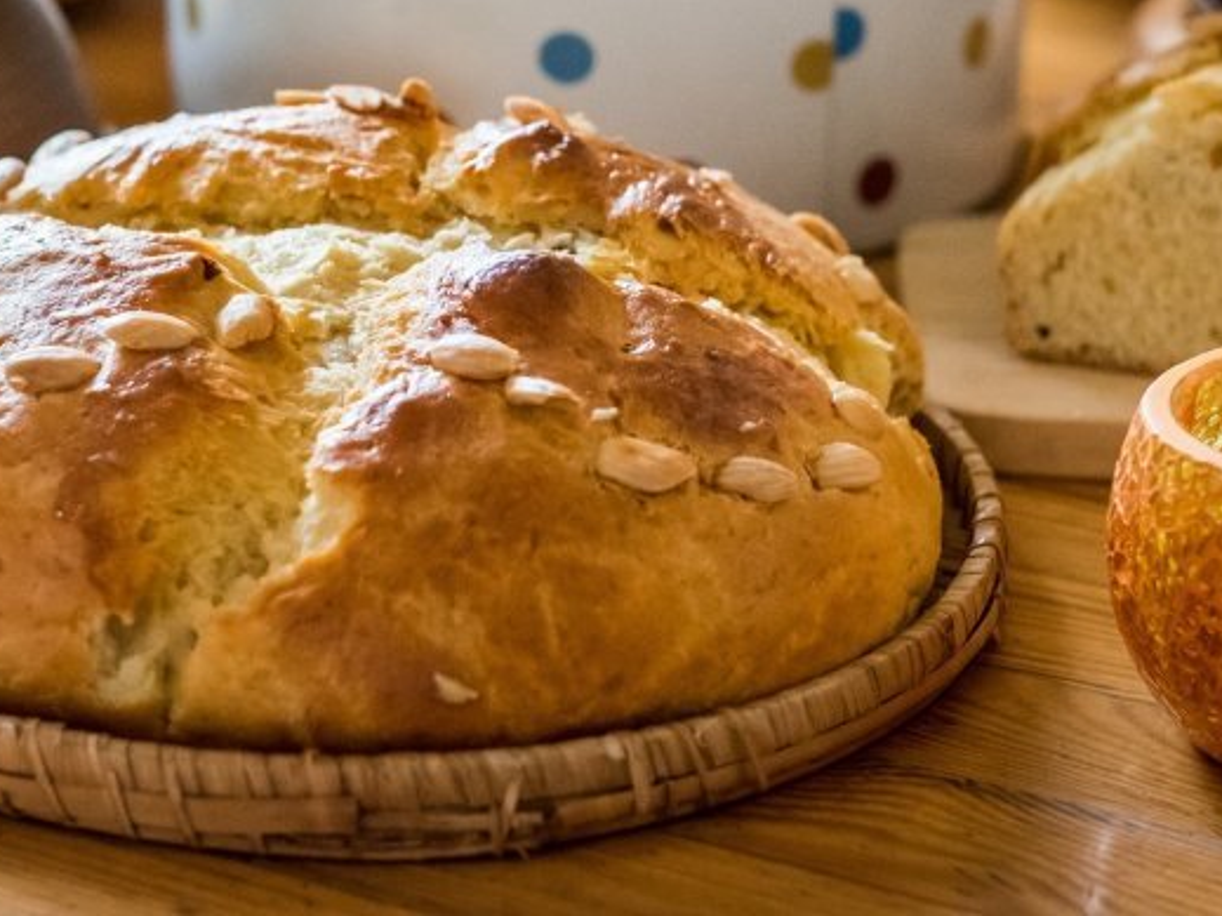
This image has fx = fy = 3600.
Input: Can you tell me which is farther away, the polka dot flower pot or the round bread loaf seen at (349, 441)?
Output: the polka dot flower pot
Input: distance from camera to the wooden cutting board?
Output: 890mm
